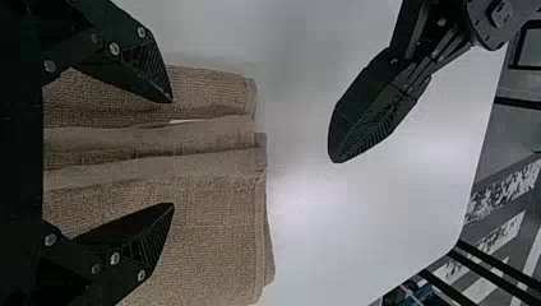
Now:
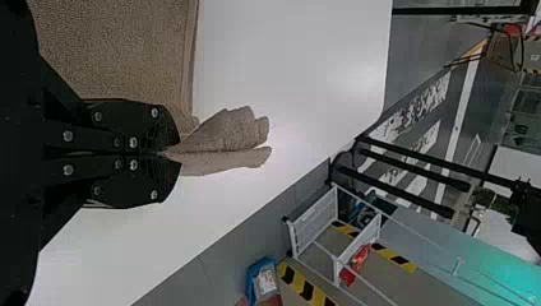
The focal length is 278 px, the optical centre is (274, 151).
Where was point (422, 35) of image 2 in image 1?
[510, 116]
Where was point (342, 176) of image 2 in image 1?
hidden
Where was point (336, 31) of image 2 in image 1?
[412, 159]
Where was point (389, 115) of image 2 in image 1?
hidden
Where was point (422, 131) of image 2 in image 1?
[500, 222]
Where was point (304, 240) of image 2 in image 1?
out of view
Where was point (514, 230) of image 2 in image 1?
out of view
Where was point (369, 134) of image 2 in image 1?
hidden
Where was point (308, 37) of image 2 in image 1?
[374, 169]
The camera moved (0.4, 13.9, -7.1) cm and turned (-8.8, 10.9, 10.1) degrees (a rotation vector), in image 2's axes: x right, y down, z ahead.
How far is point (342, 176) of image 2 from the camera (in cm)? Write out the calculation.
Same point in image 1: hidden, so can't triangulate
Depth by eye ≈ 237.4 cm
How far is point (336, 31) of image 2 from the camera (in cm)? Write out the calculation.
Same point in image 1: (412, 159)
Lens distortion: small
With the camera's turn undone = (412, 159) rotated by (8.8, -10.9, -10.1) degrees = (348, 99)
Disparity in y = 99 - 31 = 68 px
Pixels from centre = 99 - 151 = -52 px
Depth = (focal length × move down - pixels from centre × move ahead) / disparity = (278 × 13.9 - (-52) × (-7.1)) / 68 = (3864.2 - 369.2) / 68 = 3495 / 68 = 51.4 cm
